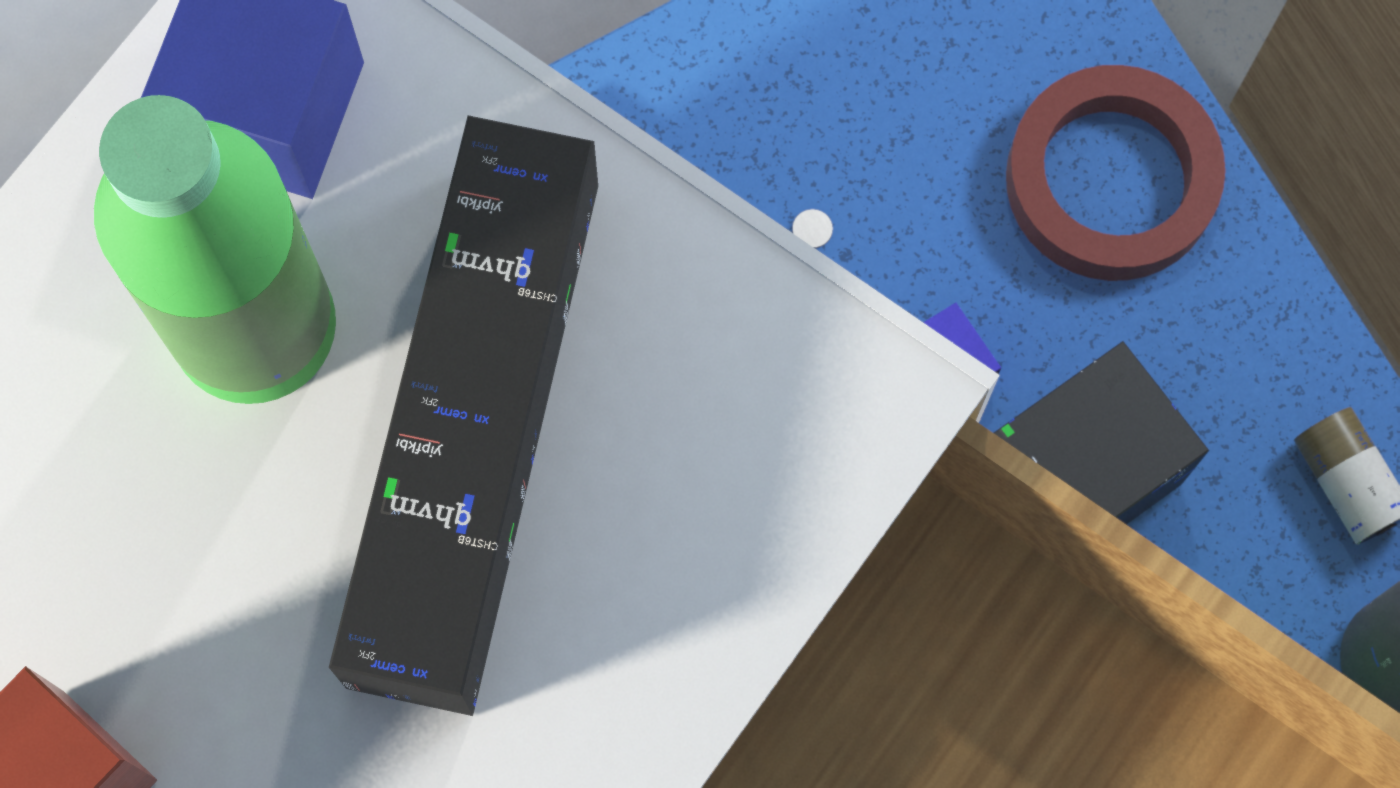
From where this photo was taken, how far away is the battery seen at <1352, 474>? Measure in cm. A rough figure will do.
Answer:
132cm
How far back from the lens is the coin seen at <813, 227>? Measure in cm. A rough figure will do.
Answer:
138cm
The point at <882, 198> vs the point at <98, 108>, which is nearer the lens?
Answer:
the point at <98, 108>
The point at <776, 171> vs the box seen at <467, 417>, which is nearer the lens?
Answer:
the box seen at <467, 417>
